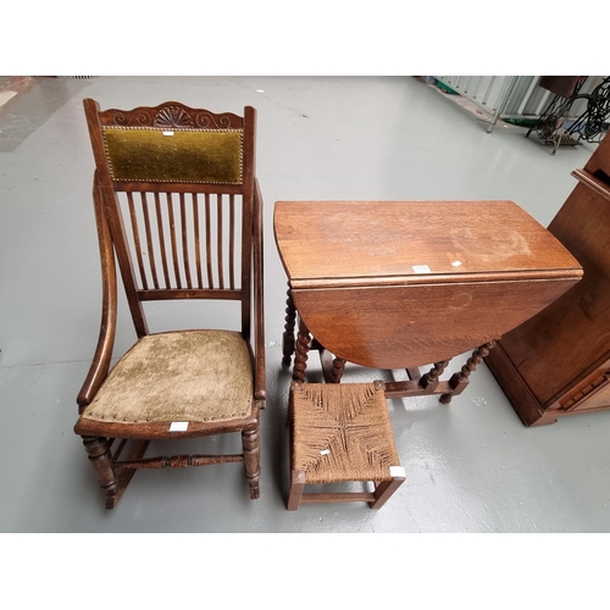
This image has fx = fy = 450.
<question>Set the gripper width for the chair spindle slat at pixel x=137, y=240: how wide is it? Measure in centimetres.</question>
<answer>Around 1.8 centimetres.</answer>
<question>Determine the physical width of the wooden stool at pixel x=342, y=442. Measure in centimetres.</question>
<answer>Around 30.5 centimetres.</answer>
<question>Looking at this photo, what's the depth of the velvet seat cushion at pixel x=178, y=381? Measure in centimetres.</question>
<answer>Around 121.8 centimetres.</answer>
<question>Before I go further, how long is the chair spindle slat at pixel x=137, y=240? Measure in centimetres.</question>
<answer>Around 27.9 centimetres.</answer>
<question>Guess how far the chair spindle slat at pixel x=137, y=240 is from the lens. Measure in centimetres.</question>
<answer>Around 127.8 centimetres.</answer>
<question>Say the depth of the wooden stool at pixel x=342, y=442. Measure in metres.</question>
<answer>Around 1.270 metres.</answer>
